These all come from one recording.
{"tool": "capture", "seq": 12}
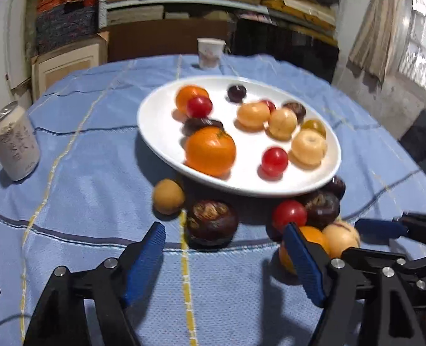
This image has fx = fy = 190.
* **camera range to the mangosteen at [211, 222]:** 13.2 centimeters
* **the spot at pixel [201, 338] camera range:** 8.9 centimeters
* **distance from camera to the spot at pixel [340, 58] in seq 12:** 125.0 centimeters
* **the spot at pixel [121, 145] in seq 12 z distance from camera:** 21.4 centimeters
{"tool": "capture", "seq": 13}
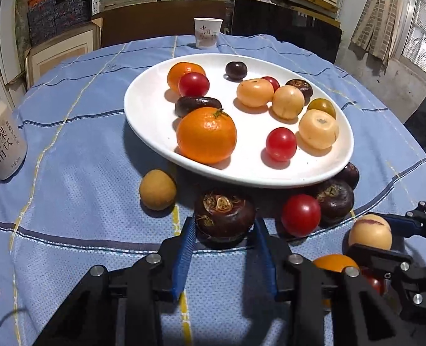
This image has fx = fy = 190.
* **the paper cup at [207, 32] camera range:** 37.3 centimeters
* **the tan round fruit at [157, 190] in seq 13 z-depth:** 12.3 centimeters
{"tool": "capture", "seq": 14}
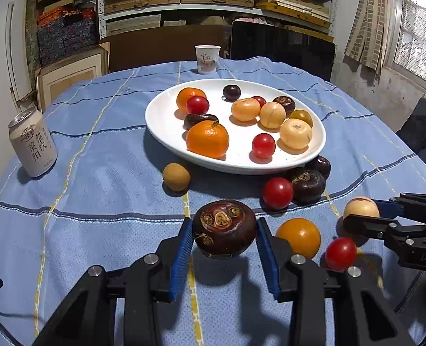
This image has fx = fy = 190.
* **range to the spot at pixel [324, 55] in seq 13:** 121.9 centimeters
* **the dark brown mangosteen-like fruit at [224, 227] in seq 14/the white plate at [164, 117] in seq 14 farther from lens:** the white plate
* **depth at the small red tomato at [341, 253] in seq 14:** 11.7 centimeters
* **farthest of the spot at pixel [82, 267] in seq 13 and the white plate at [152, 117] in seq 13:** the white plate at [152, 117] in seq 13
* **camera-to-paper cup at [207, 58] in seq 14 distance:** 46.8 centimeters
